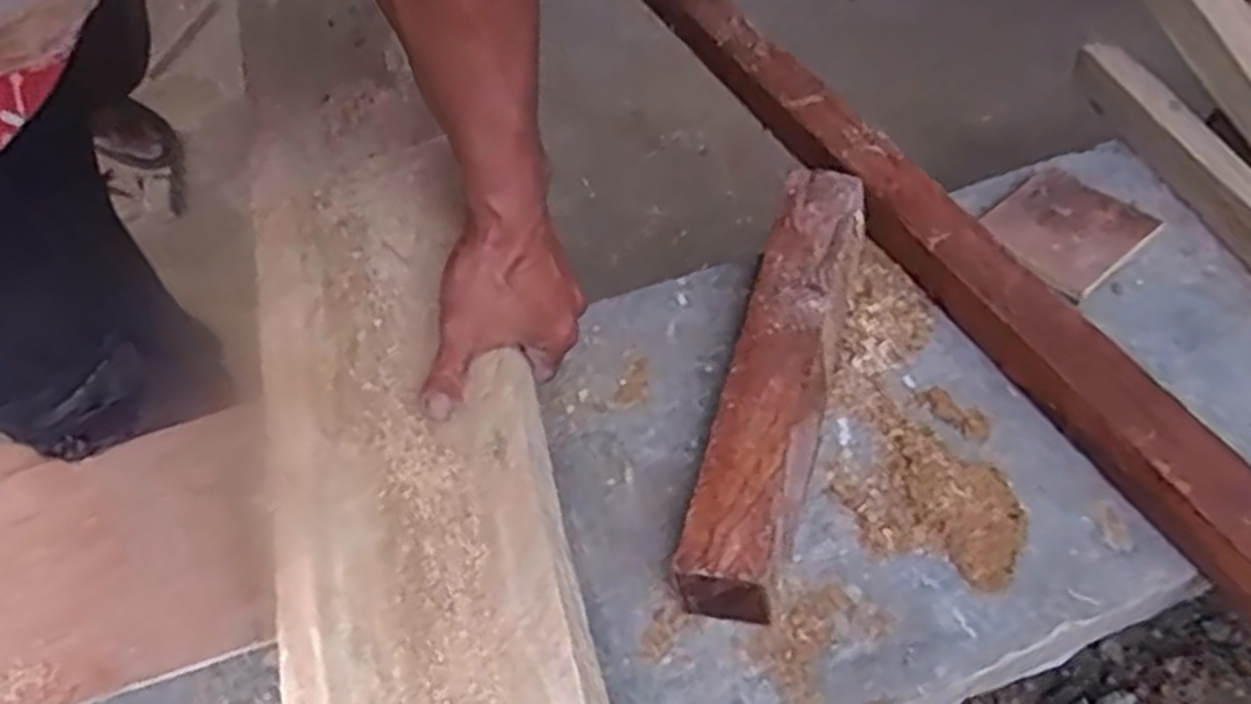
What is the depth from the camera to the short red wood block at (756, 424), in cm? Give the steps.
Edges: (837, 171), (713, 617)
Actual size across the line of sight: about 30.5 cm
Size in pixels = sqrt((837 - 713)^2 + (617 - 171)^2) = 463 px
Focal length: about 910 px
Distance = focal length * actual size / size in pixels = 910 * 30.5 / 463 = 59.9 cm
